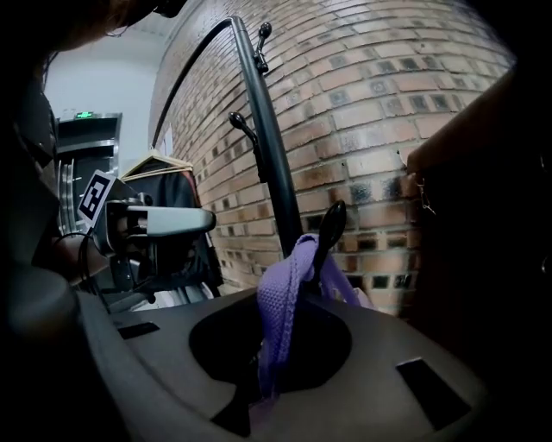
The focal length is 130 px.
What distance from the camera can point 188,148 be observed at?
0.66 metres

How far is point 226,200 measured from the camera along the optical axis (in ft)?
1.78

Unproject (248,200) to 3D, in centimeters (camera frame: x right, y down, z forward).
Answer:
(-9.9, -7.2, 46.8)

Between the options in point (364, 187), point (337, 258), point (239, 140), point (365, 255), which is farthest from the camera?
point (239, 140)

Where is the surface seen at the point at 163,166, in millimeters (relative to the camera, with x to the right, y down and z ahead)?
(-640, -309, 575)

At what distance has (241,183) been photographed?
469 mm

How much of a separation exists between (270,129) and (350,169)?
0.24 metres

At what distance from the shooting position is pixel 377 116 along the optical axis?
8.05 inches

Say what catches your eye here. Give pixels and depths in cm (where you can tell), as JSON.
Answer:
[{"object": "black hook", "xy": [332, 227]}, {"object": "purple woven strap", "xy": [282, 297]}, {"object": "coat rack pole", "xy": [267, 146], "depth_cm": 11.7}, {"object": "dark garment", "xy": [172, 192], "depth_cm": 59.2}]

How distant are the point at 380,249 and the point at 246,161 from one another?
494mm

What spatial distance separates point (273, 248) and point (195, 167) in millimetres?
628

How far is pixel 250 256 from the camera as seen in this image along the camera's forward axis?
0.54 metres

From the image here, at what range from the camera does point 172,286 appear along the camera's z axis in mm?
558

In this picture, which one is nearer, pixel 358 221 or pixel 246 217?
pixel 358 221

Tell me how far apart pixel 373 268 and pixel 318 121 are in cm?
41.0

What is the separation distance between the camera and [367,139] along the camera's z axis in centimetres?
23.3

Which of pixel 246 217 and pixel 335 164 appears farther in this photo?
pixel 246 217

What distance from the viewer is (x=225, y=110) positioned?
0.44 meters
